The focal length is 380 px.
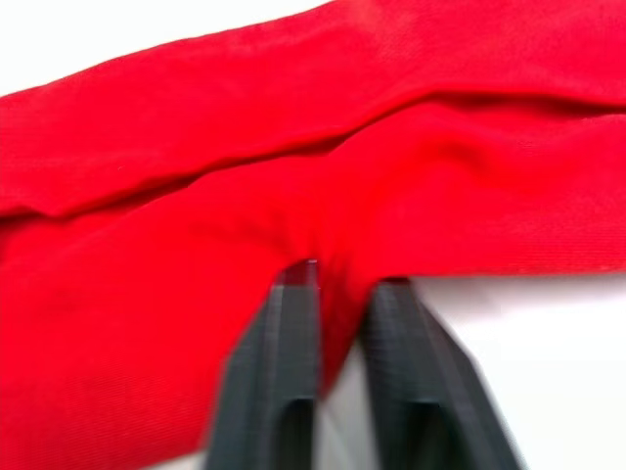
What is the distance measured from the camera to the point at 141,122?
0.130m

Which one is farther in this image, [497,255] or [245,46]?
[245,46]

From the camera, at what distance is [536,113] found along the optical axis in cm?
9.8

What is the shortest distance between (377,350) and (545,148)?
0.062 m

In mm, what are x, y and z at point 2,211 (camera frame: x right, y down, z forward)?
(-99, -6, 121)

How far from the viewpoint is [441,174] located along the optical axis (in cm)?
9.1

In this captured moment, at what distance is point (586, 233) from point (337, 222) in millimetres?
53

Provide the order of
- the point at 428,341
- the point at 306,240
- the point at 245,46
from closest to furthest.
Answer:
1. the point at 428,341
2. the point at 306,240
3. the point at 245,46

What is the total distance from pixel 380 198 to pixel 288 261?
28mm

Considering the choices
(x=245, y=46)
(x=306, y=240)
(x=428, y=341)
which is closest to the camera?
(x=428, y=341)

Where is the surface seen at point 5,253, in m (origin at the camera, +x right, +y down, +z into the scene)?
(-0.098, 0.007, 0.121)

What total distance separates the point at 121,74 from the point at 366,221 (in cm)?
11.1

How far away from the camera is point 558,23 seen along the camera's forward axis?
10.3cm

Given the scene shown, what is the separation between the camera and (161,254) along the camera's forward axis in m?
0.104

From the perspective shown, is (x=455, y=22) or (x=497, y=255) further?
(x=455, y=22)

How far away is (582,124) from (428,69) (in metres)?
0.041

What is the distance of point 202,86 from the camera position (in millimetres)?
129

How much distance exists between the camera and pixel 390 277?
2.86 inches

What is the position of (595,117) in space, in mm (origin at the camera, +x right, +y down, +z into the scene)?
(70, -28, 94)

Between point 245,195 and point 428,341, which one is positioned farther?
point 245,195

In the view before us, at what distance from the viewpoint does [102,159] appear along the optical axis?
0.125 m

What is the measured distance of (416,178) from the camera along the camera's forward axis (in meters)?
0.091

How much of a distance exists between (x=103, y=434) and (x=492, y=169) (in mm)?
107
